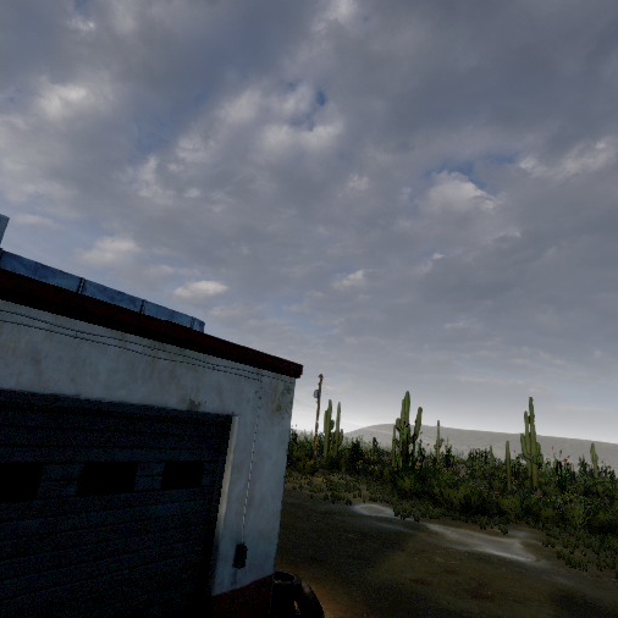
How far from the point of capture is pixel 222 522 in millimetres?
5525

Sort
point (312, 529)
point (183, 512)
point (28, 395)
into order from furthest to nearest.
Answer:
point (312, 529), point (183, 512), point (28, 395)

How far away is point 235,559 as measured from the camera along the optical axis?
5.66 m

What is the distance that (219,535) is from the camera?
548 centimetres

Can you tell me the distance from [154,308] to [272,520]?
157 inches

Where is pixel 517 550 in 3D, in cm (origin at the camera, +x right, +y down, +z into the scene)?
(827, 967, 1609)

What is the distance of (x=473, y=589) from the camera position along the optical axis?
10380 mm

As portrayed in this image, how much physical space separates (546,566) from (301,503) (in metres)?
9.95

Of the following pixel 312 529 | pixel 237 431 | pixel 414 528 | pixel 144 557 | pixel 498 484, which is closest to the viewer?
pixel 144 557

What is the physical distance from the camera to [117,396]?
14.3 feet

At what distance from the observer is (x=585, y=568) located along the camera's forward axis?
47.5 ft

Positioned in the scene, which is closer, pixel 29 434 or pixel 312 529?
pixel 29 434

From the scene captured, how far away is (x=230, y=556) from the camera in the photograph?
559 cm

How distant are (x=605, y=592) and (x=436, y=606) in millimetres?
6484

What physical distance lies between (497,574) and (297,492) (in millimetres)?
12879

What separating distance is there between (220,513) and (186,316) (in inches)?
125

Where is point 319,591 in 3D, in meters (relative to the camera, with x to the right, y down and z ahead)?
(0.20, 6.07, 8.42)

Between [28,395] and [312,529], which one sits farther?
[312,529]

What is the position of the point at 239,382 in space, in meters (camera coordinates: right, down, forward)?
(-1.08, 1.16, 6.01)

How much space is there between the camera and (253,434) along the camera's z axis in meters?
6.19

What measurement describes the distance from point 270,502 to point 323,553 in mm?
6470

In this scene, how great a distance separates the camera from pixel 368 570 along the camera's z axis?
10.6 meters

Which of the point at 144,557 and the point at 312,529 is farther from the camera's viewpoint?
the point at 312,529
